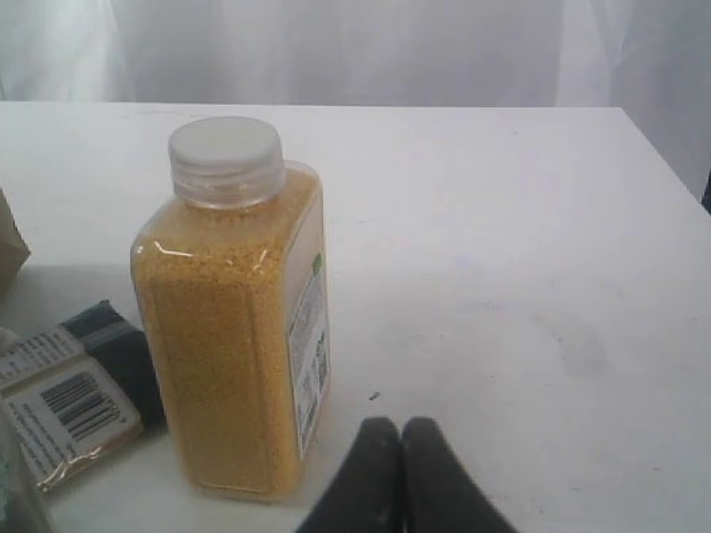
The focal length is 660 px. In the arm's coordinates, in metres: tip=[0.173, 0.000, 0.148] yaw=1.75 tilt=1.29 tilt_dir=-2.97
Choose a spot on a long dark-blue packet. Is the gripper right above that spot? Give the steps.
Long dark-blue packet: pixel (69, 403)
Where the gripper would land: below the image
Offset right in the image ≈ -0.147 m
Offset up in the image ≈ 0.151 m
Image right, in the arm's axes = (cos(yaw), sin(yaw)) = (cos(1.75), sin(1.75)) = (-0.178, 0.984)
Image up, in the arm's axes = (-sin(yaw), cos(yaw)) = (-0.984, -0.178)
Move = offset right × image right + offset up × image up = -0.147 × (-0.178, 0.984) + 0.151 × (-0.984, -0.178) = (-0.122, -0.172) m
New position = tip + move = (0.173, 0.000) + (-0.122, -0.172) = (0.051, -0.172) m
Distance to move = √((-0.122)² + (-0.172)²) = 0.211 m
Lined up (within 0.02 m)? 0.211 ≥ 0.02, so no
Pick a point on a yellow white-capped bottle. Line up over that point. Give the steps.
Yellow white-capped bottle: pixel (230, 330)
Where the gripper would land: below the image
Offset right in the image ≈ -0.056 m
Offset up in the image ≈ 0.111 m
Image right, in the arm's axes = (cos(yaw), sin(yaw)) = (cos(1.75), sin(1.75)) = (-0.178, 0.984)
Image up, in the arm's axes = (-sin(yaw), cos(yaw)) = (-0.984, -0.178)
Move = offset right × image right + offset up × image up = -0.056 × (-0.178, 0.984) + 0.111 × (-0.984, -0.178) = (-0.099, -0.075) m
New position = tip + move = (0.173, 0.000) + (-0.099, -0.075) = (0.074, -0.075) m
Distance to move = √((-0.099)² + (-0.075)²) = 0.124 m
Lined up already (within 0.02 m)? 0.124 ≥ 0.02, so no
